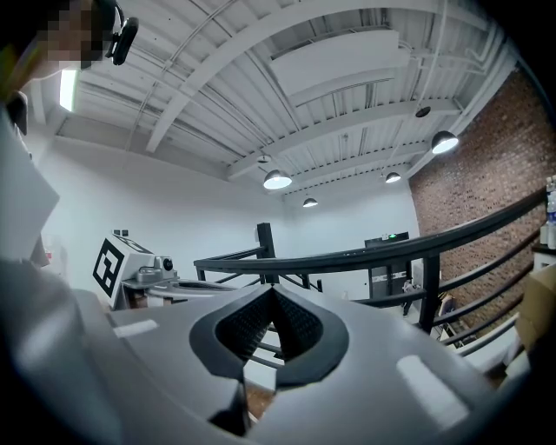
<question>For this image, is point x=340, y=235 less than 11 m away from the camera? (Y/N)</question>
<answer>Y</answer>
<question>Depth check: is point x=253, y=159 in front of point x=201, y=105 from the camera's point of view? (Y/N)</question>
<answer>N</answer>
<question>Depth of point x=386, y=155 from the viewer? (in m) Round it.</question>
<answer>3.0 m</answer>
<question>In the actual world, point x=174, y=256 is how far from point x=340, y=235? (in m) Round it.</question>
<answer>5.6 m</answer>
